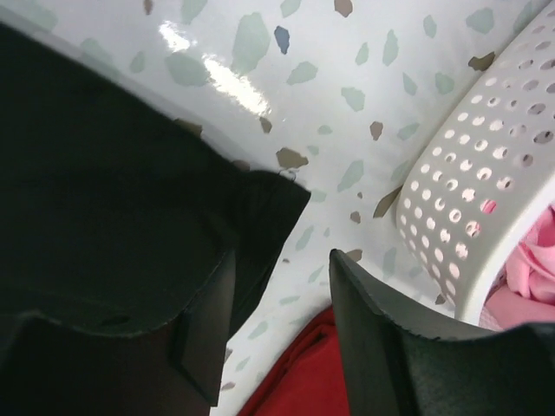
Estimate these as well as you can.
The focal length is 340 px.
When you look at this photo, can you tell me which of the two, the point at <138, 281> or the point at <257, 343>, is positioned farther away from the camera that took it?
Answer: The point at <257, 343>.
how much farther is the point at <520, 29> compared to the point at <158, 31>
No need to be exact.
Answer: 6 centimetres.
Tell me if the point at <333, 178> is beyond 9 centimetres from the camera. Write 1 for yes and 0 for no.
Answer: 1
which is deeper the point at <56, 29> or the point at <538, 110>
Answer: The point at <538, 110>.
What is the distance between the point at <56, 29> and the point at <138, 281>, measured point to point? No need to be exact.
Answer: 12 centimetres.
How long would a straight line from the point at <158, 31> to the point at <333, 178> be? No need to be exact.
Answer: 11 centimetres.
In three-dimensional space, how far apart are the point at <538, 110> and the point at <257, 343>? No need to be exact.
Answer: 21 centimetres.
